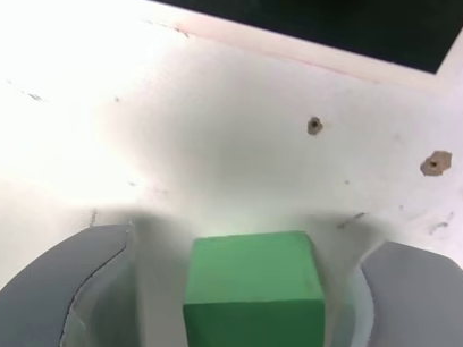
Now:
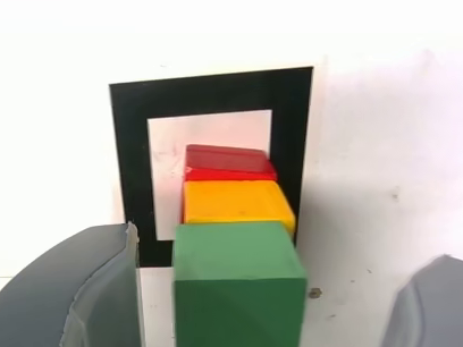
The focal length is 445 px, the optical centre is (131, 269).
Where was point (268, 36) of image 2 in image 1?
out of view
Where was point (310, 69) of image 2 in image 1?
out of view
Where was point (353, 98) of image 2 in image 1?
out of view
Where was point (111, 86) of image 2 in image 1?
out of view
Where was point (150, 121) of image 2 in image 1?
out of view
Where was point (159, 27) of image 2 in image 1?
out of view
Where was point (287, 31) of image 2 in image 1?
out of view
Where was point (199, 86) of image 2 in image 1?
out of view
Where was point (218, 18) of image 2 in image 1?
out of view
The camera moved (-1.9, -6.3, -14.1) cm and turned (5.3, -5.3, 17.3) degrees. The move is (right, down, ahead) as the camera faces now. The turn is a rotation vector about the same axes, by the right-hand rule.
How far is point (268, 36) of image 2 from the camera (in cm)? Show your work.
Match in image 1: out of view, so can't triangulate
Depth by eye: about 20.3 cm
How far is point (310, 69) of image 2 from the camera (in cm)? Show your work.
Match in image 1: out of view, so can't triangulate
Depth by eye: about 20.8 cm
